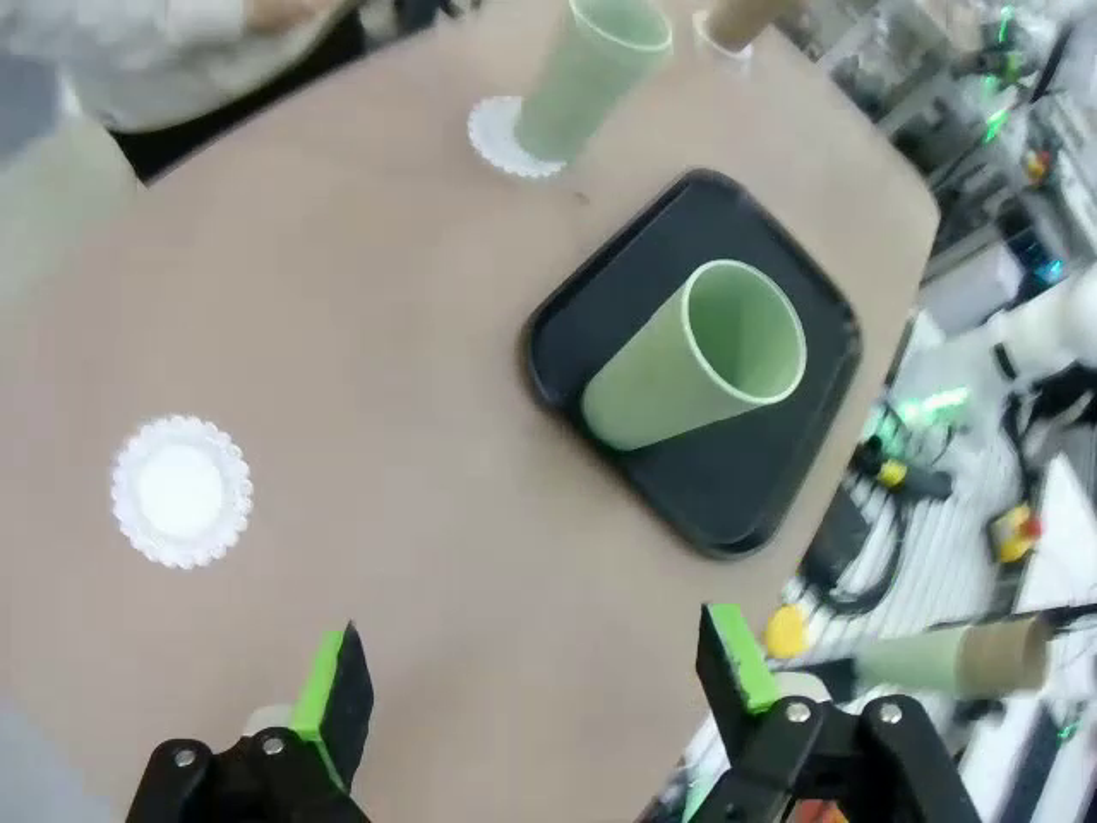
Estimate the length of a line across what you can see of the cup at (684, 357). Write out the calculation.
Physical size ≈ 7.7 cm
Edge pixels: (647, 322), (741, 413)
Size in the image = sqrt((741 - 647)^2 + (413 - 322)^2) = 131 px
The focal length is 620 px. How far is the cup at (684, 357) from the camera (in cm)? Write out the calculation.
Depth = focal length * physical size / size in the image = 620 * 7.7 / 131 = 36.4 cm
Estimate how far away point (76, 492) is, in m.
0.320
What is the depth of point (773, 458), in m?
0.531
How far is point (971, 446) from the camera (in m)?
0.746
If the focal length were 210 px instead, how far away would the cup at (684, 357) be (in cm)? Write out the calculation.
Depth = focal length * physical size / size in the image = 210 * 7.7 / 131 = 12.3 cm
